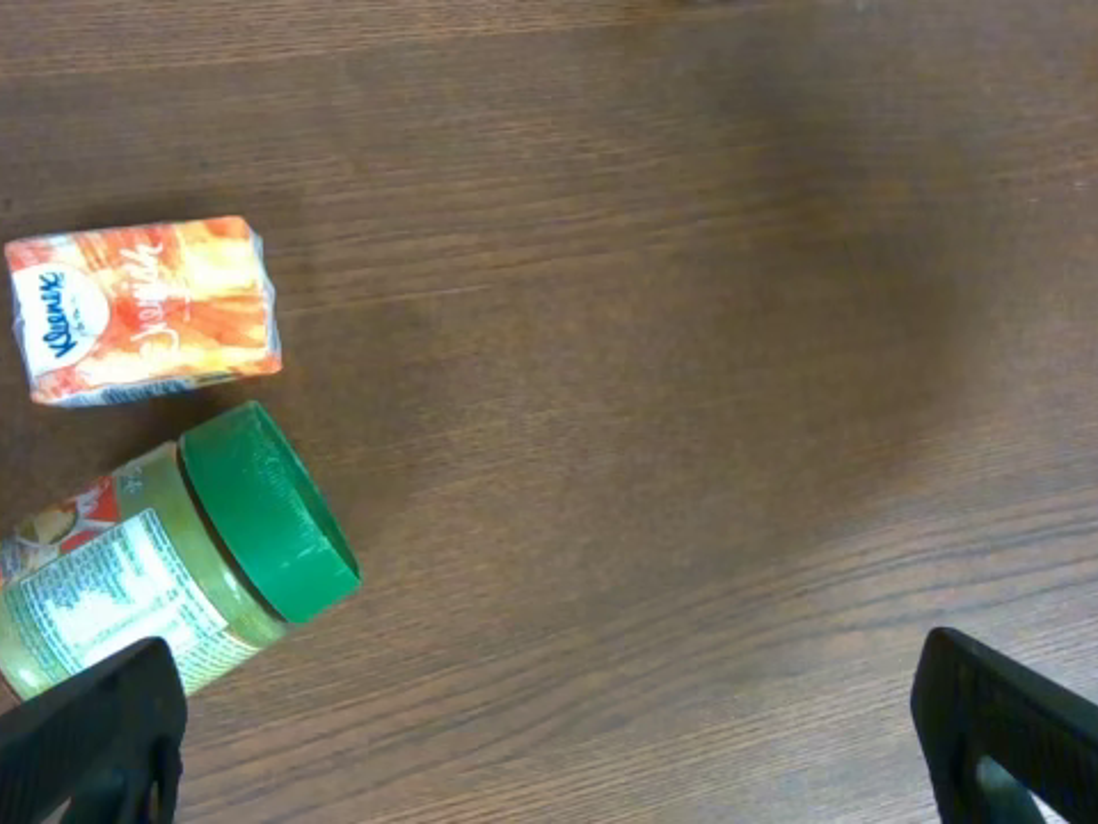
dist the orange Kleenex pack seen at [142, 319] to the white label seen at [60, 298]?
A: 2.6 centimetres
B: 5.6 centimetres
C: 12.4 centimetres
A

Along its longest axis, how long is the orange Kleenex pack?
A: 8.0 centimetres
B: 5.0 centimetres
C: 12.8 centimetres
A

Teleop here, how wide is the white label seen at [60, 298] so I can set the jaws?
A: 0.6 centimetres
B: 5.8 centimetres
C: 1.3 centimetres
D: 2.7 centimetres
D

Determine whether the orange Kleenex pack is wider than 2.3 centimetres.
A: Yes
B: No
A

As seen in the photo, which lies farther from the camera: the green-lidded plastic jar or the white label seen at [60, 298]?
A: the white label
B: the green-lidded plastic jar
A

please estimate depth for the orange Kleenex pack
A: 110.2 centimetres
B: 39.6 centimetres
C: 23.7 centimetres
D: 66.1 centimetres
C

